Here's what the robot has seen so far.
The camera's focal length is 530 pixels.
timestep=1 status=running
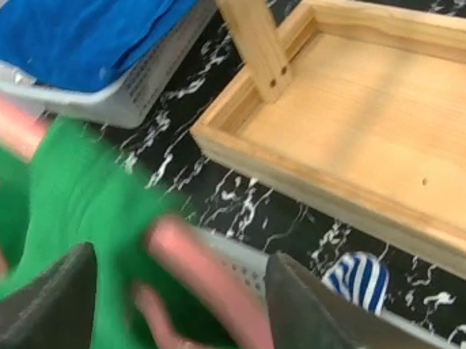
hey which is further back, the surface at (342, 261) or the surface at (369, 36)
The surface at (369, 36)
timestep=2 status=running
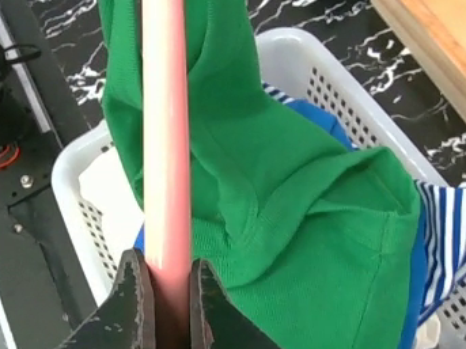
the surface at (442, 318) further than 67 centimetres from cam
No
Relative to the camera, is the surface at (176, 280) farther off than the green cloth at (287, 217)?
No
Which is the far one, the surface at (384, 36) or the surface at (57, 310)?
The surface at (384, 36)
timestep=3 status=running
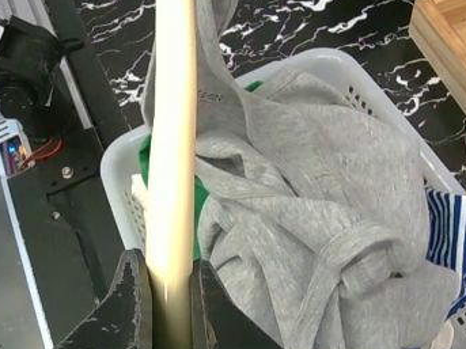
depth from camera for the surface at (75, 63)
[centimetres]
71.3 centimetres
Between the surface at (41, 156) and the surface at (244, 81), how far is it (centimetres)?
27.7 centimetres
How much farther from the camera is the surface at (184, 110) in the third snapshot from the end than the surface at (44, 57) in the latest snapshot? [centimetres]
16.9 centimetres
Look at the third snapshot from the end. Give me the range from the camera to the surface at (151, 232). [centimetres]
17.1 centimetres
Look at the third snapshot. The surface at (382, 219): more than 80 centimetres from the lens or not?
No
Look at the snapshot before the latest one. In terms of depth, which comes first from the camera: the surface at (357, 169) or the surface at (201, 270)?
The surface at (201, 270)
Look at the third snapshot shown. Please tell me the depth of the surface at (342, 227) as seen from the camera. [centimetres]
27.5 centimetres
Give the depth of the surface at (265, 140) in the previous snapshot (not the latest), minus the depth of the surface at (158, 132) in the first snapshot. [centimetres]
-39.0 centimetres
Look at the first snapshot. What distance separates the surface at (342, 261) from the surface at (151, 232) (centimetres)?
20.4 centimetres
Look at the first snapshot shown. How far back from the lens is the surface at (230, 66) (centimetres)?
73.6 centimetres
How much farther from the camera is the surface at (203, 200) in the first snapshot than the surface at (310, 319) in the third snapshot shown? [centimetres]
30.4 centimetres
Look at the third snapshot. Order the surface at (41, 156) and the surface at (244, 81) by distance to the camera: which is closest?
The surface at (244, 81)
